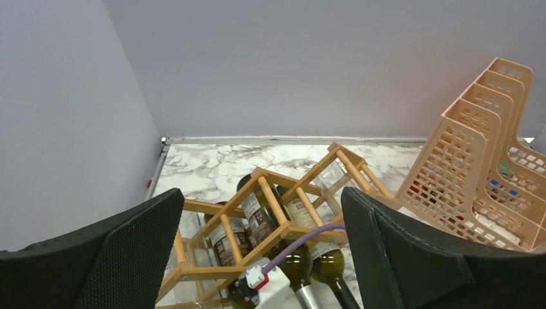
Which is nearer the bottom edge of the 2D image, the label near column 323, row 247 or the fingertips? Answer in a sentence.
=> The label near column 323, row 247 is nearer the bottom of the 2D image than the fingertips.
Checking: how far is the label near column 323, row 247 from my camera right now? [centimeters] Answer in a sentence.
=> I'd estimate 50 centimeters.
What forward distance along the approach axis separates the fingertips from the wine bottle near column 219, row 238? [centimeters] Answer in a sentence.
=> It's 14 centimeters.
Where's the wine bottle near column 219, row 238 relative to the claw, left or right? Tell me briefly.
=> Hmm, left.
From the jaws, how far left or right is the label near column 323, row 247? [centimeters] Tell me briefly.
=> Approximately 9 centimeters right.
